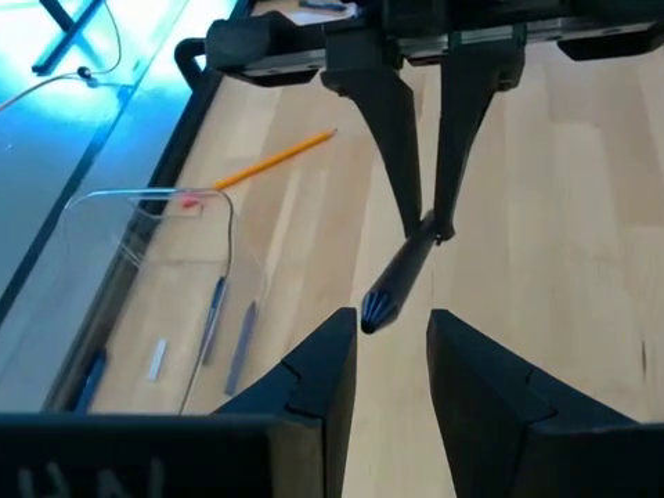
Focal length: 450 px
Question: Kindly provide the distance between the surface at 51,112 and the surface at 79,365. Give it in m. Tell me briefly.
Answer: Around 2.453 metres, point to point.

Question: Report the depth value at the surface at 457,227. Give it in m. Tell me briefly.
Answer: About 0.427 metres.

Question: Distance of the surface at 567,90 from camera < 0.31 metres?
Answer: No

Question: Checking: how far is the surface at 302,273 from my camera right now? Give it in m. Answer in a sentence.
Answer: The camera is 0.442 metres from the surface at 302,273.

Question: Estimate the distance between the camera and the surface at 451,126. Give it in m. Tell me briefly.
Answer: Around 0.181 metres.

Question: Please compute the straight-line distance between the surface at 457,227 and the surface at 451,126. Give it in m. Tell me briefly.
Answer: Just about 0.258 metres.

